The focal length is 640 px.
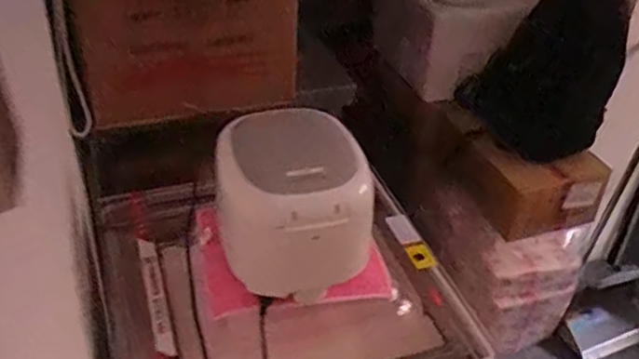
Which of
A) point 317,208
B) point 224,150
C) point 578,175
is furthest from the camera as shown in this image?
point 578,175

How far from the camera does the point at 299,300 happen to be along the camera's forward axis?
101.2cm

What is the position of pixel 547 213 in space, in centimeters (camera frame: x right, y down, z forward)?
(65.2, 9.7, 182.2)

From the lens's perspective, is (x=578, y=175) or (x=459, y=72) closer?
(x=578, y=175)

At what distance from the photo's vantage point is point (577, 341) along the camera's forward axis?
205.5 centimetres

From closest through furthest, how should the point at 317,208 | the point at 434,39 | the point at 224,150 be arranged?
the point at 317,208 → the point at 224,150 → the point at 434,39

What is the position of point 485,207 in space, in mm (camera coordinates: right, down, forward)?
(491, 84, 1879)

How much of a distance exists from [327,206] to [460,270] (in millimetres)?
1086

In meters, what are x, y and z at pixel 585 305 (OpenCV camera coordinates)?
(0.856, 0.406, 2.050)

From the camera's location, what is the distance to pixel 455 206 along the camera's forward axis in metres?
1.888

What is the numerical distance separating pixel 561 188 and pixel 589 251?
0.350 metres

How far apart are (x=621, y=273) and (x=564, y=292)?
0.242 meters

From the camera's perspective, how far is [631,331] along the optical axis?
6.755 feet

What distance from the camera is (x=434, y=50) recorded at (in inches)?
80.39

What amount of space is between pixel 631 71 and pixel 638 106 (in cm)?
12.1

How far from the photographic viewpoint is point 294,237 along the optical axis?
924 mm

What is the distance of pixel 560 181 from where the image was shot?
5.897ft

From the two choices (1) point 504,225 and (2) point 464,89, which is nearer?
(1) point 504,225

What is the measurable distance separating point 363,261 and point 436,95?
45.46 inches

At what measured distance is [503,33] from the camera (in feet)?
6.885

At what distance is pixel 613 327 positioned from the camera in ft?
6.718

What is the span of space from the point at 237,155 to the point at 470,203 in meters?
1.060
